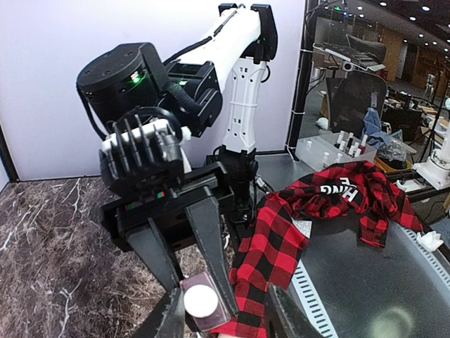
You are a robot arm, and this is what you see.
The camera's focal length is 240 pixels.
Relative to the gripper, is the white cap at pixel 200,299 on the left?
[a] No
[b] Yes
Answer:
b
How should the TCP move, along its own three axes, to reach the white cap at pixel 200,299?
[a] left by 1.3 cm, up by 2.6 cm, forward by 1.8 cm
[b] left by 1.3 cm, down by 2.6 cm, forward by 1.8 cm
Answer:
b
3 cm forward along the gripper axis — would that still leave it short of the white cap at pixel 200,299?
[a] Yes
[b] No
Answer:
b
